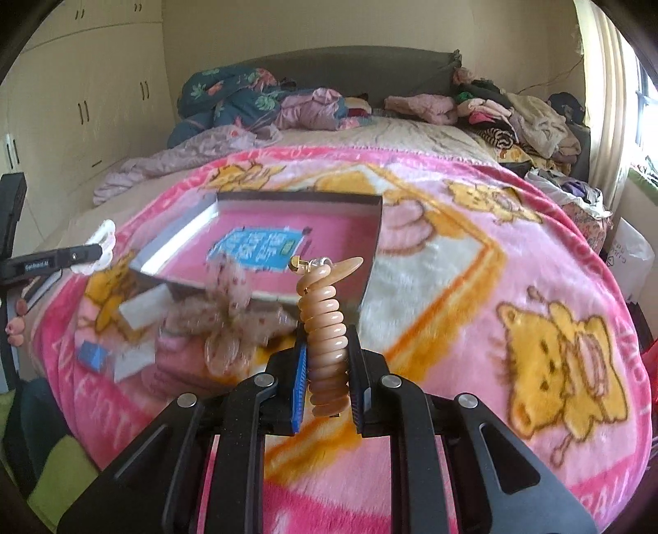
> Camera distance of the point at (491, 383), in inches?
6.4 inches
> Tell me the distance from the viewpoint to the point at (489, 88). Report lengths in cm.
114.0 centimetres
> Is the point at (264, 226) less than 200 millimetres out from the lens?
no
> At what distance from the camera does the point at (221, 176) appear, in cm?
60.2 centimetres
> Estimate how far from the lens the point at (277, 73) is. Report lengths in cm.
161.6 centimetres
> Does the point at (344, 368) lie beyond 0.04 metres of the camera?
yes
